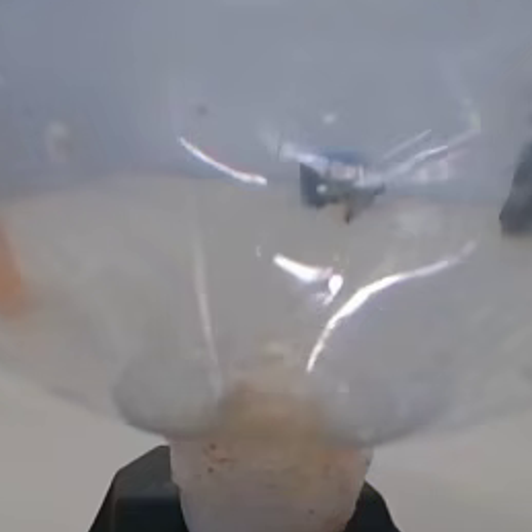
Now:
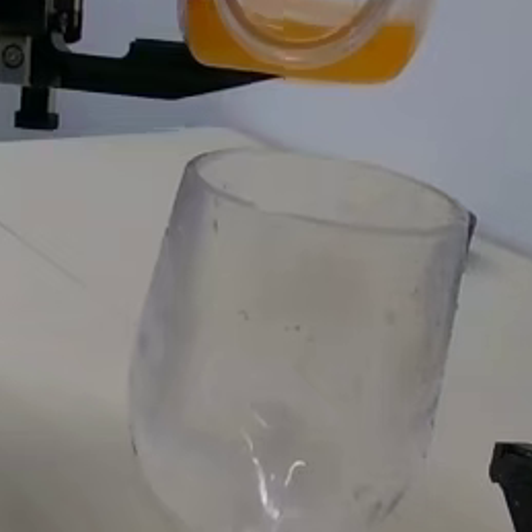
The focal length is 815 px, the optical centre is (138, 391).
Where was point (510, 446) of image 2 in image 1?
on the gripper
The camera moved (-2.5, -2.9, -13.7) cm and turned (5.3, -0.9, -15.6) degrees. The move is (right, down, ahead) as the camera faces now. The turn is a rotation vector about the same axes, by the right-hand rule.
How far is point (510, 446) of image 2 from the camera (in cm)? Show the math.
In image 1: it moves with the camera, so can't triangulate
Depth by eye ~ 10.1 cm
